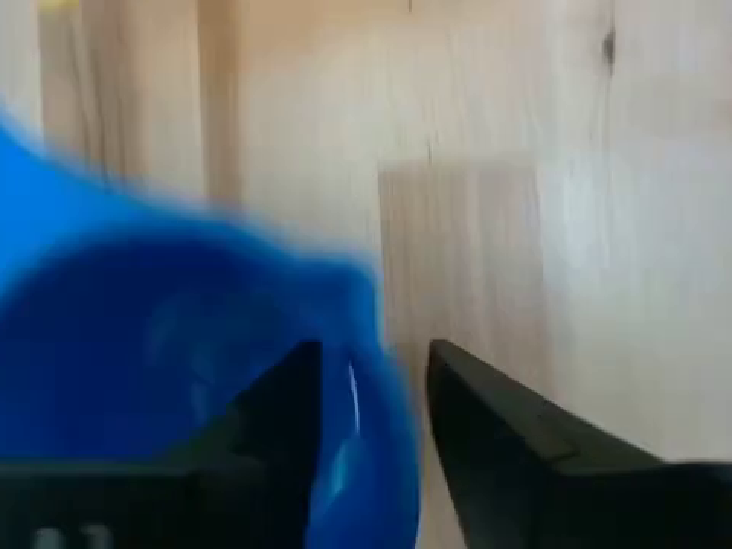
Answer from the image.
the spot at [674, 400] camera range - 11.6 centimetres
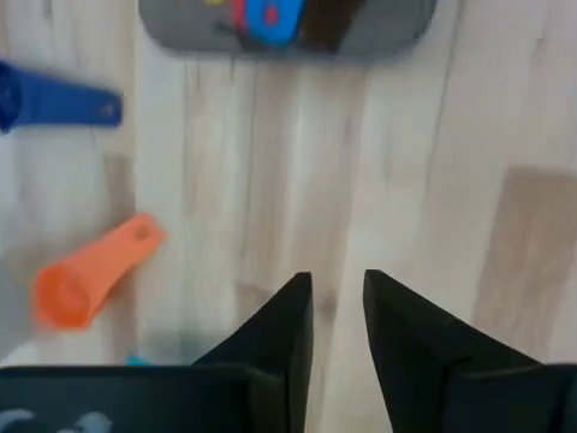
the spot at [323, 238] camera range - 27.1 centimetres
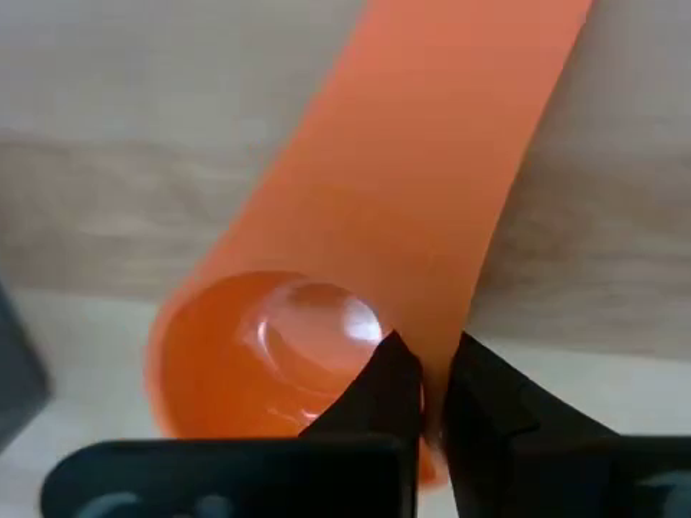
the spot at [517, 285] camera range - 9.8 centimetres
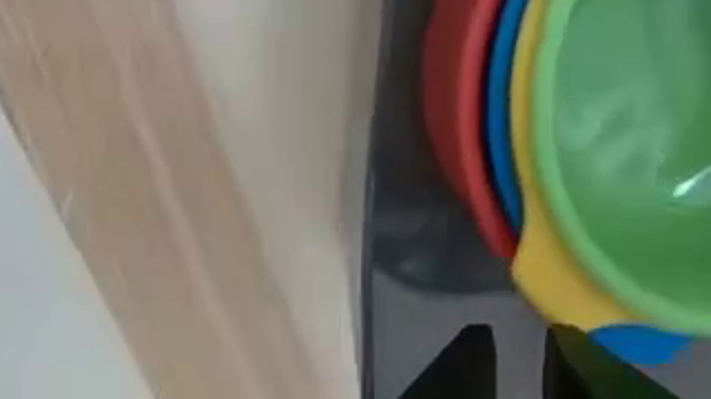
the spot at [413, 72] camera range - 16.1 centimetres
